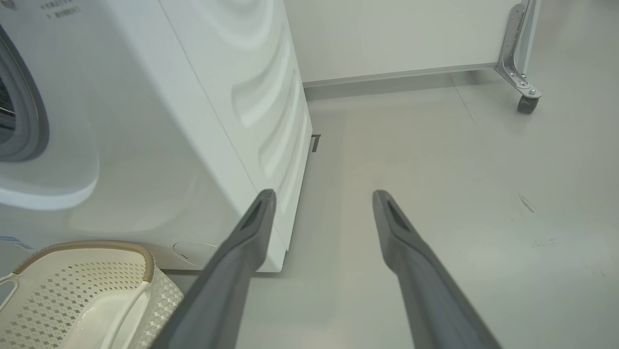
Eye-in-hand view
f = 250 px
Prompt: How far does the basket at (92,245) lie from the point of view of this shot (centimeters)? No need to be exact.
Response: 40

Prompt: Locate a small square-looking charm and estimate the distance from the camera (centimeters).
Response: not in view

